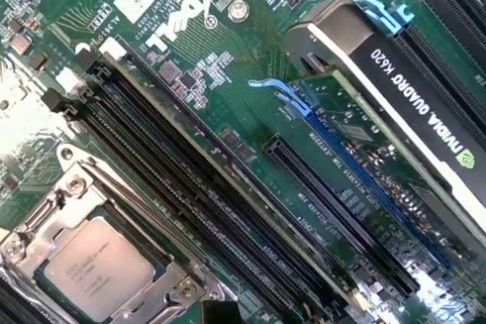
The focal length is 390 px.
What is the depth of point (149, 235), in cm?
17.6
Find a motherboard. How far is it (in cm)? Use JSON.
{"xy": [123, 137], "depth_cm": 16.7}
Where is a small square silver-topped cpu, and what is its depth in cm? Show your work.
Location: (98, 270)
Endpoints: (70, 242), (128, 299)
Apparent size = √((128 − 70)² + (299 − 242)²) = 81 px
True size ≈ 3.8 cm
Depth = focal length × true size ÷ apparent size = 390 × 3.8 ÷ 81 = 18.3 cm
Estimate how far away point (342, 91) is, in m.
0.09
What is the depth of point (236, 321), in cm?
12.4
